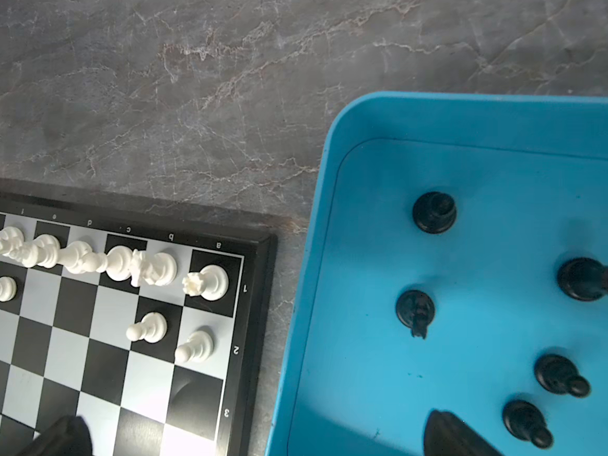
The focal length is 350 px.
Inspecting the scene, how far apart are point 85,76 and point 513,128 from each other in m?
0.274

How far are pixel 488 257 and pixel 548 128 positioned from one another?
0.190 feet

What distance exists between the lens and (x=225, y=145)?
0.219 meters

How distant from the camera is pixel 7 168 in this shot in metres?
0.254

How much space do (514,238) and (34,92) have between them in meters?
0.340

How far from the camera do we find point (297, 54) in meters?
0.215

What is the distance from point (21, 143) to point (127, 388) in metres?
0.204

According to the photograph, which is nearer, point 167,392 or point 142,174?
point 167,392

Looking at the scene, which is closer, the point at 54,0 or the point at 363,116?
the point at 363,116

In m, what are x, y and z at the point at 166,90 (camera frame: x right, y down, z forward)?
(-0.095, -0.088, 0.231)

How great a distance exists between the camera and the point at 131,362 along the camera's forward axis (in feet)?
0.649

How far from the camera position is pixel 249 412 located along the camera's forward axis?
0.630ft

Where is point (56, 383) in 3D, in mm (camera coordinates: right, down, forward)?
(-160, 94, 206)

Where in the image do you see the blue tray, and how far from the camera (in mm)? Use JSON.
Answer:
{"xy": [579, 119], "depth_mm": 143}

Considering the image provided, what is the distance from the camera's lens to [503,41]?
195 millimetres

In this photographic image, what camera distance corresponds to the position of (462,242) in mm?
186

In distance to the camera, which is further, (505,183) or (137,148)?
(137,148)

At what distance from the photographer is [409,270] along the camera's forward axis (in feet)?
0.618
